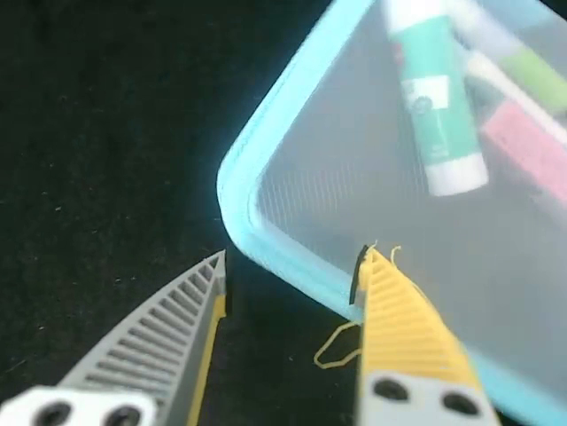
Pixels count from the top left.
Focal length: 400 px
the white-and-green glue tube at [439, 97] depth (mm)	152
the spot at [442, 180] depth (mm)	157
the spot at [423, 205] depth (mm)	163
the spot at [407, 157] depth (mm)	160
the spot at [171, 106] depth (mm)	160
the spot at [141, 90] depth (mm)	159
